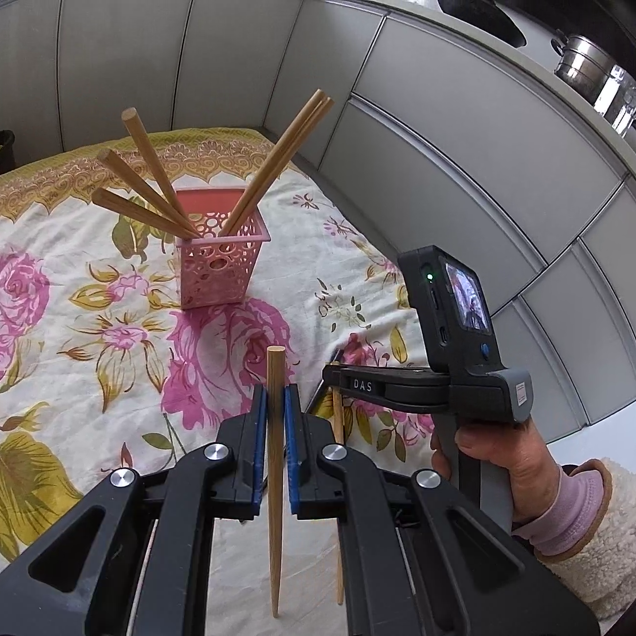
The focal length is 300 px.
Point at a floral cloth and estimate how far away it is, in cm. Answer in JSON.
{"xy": [75, 370], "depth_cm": 23.3}
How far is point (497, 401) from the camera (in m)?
0.12
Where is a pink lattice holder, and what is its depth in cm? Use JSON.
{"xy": [214, 265], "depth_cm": 25.8}
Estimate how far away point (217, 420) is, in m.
0.25
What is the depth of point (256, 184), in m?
0.24
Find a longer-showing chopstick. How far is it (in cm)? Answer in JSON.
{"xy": [107, 155], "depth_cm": 10.6}
